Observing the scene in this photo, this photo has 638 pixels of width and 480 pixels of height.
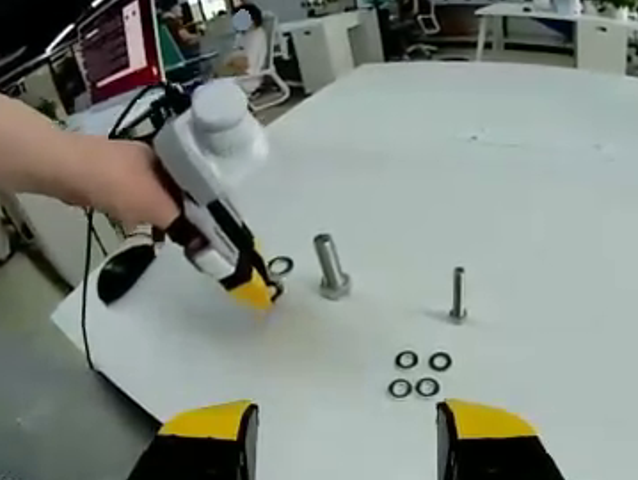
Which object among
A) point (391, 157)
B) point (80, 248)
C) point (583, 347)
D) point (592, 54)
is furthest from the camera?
point (592, 54)

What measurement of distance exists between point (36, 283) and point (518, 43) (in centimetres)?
602.7

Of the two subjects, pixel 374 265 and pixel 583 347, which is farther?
pixel 374 265

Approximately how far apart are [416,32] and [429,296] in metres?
4.898

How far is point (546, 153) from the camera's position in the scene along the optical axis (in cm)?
50.2

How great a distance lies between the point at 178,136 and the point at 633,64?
4662 mm

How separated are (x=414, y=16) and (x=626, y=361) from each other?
501.1 centimetres

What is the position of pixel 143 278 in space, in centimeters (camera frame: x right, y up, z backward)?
(-25.1, -5.4, -49.3)

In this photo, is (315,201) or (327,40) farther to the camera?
(327,40)

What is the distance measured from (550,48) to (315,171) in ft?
17.000

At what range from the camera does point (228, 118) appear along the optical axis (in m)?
0.239

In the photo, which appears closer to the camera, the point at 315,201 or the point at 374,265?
the point at 374,265

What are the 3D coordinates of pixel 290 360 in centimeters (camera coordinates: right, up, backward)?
(-2.6, -10.9, -33.0)

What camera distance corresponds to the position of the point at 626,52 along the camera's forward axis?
1.788 metres

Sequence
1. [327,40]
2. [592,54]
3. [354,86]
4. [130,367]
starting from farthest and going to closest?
1. [327,40]
2. [592,54]
3. [354,86]
4. [130,367]

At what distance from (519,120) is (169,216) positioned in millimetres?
637

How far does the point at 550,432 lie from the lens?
8.24 inches

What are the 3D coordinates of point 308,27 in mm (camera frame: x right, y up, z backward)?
(-122, 2115, -3318)

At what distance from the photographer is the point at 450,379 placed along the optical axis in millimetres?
274

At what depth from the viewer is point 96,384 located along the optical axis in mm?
365

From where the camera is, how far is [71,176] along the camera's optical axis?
22.2cm

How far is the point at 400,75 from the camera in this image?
1009mm

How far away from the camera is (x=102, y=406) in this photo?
337mm
